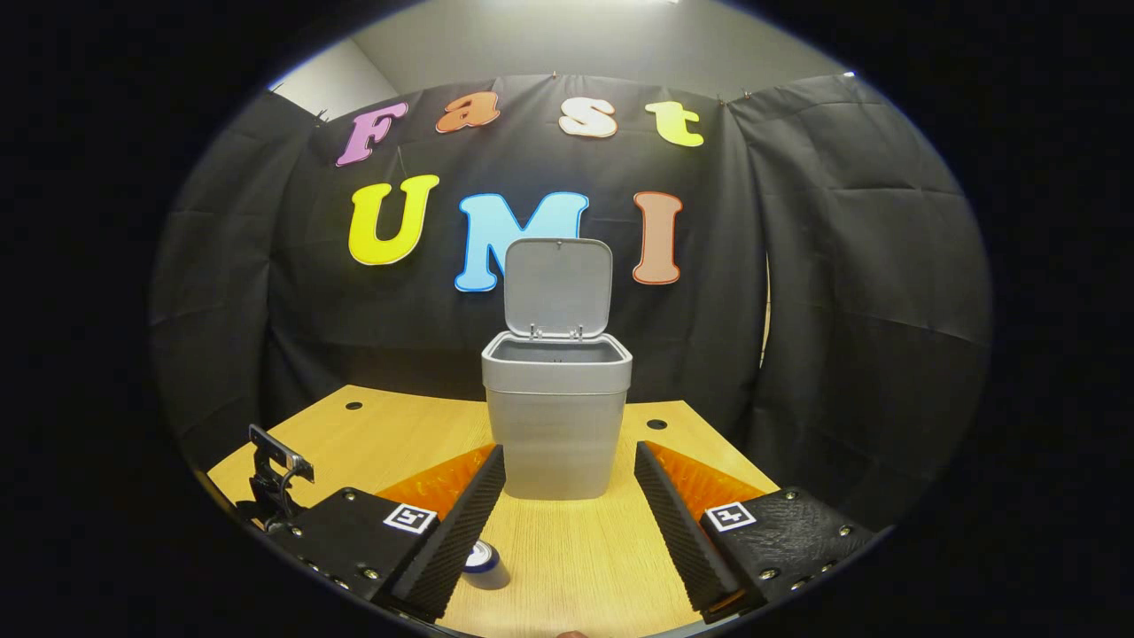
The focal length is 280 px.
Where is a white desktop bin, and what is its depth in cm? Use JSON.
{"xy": [549, 302], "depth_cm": 51.3}
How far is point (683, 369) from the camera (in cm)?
85.4
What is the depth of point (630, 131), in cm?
67.3
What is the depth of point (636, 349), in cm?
81.8
